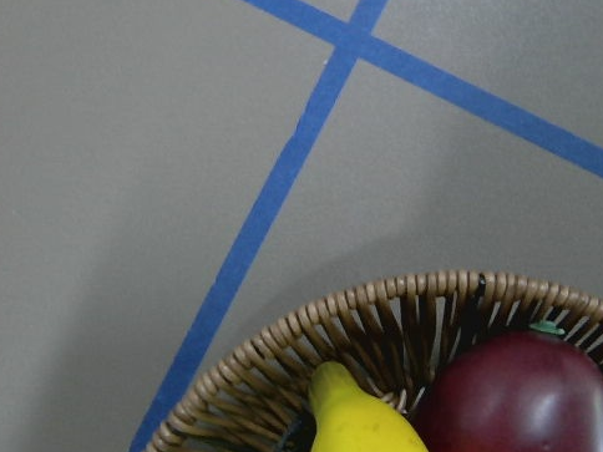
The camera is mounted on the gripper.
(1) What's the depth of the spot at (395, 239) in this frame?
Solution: approx. 22.2 cm
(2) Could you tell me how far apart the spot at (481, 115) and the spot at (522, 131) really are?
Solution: approx. 1.7 cm
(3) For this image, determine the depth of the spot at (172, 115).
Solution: approx. 23.1 cm
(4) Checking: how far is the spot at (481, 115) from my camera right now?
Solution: approx. 22.2 cm
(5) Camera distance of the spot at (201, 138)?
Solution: approx. 23.0 cm
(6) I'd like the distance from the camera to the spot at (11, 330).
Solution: approx. 23.1 cm
